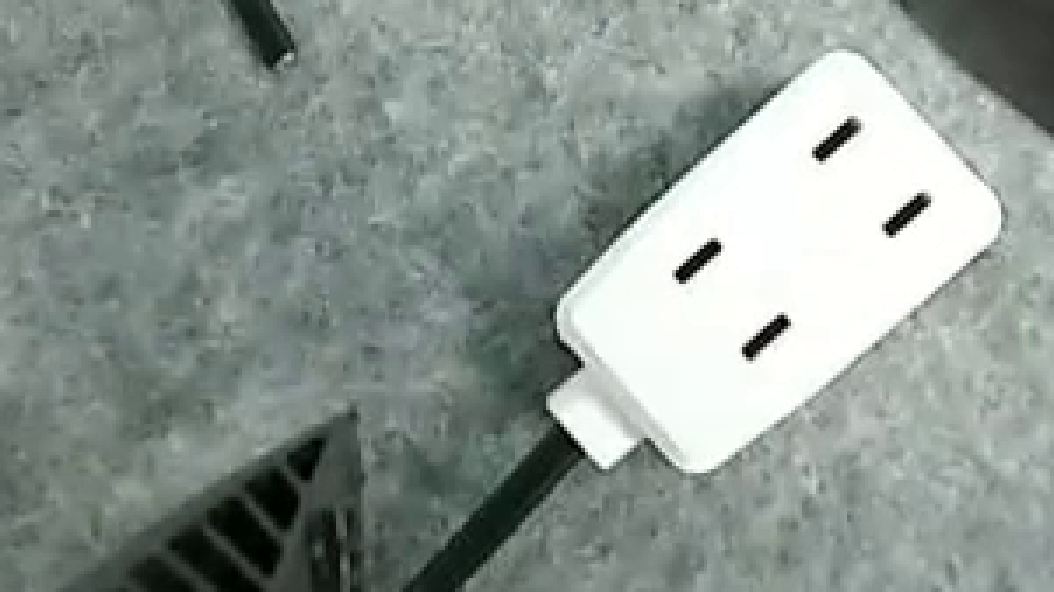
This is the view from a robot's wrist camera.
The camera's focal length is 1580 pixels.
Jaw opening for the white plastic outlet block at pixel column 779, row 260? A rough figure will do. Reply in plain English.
roughly 3 cm

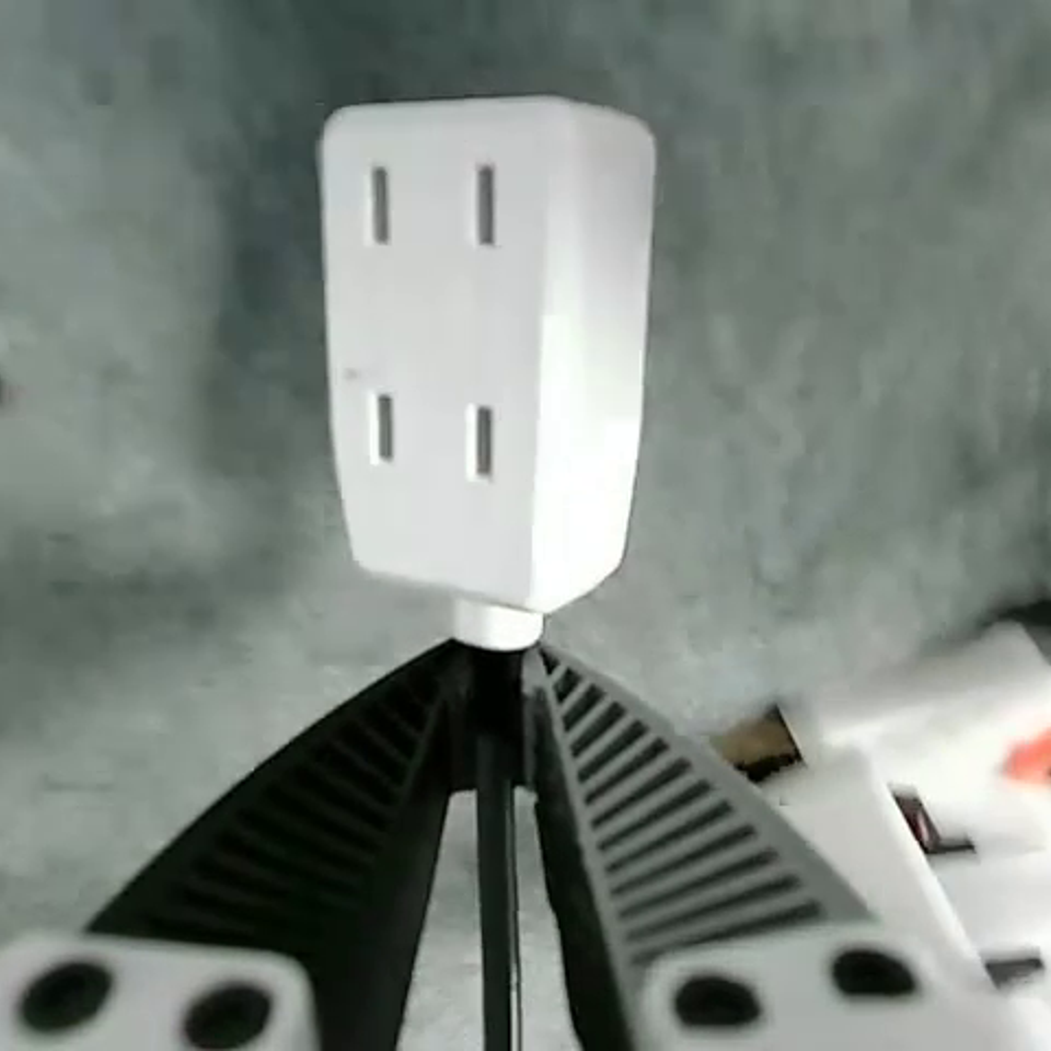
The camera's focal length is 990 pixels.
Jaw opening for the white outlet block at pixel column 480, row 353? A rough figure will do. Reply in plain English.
roughly 3 cm

